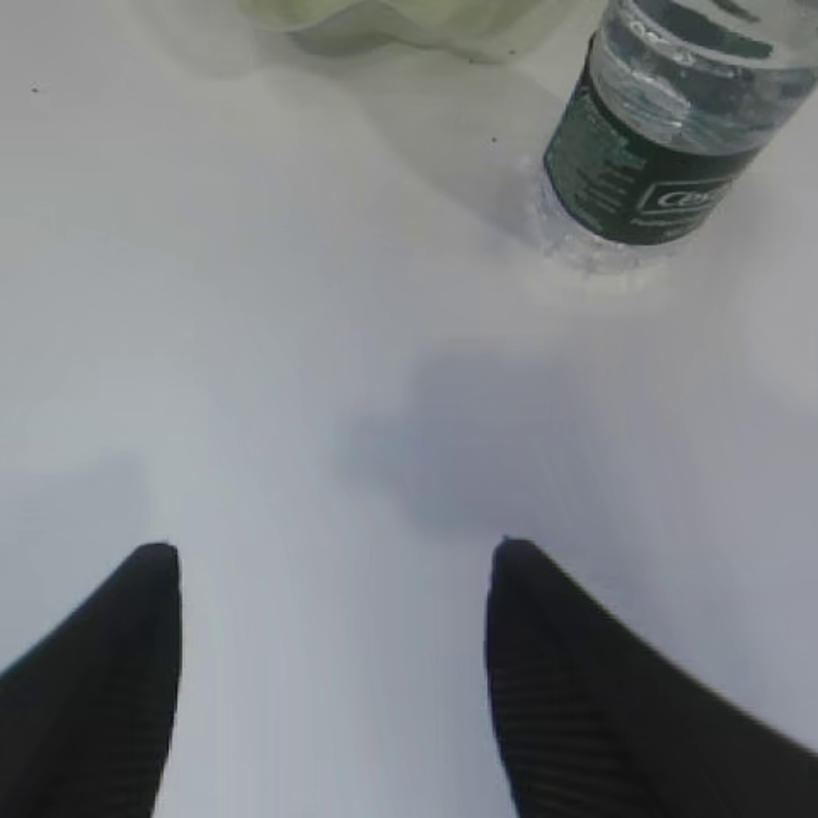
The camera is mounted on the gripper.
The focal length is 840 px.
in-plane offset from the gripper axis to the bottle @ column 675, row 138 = right 0.096 m / up 0.052 m
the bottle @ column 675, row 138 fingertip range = 0.180 m
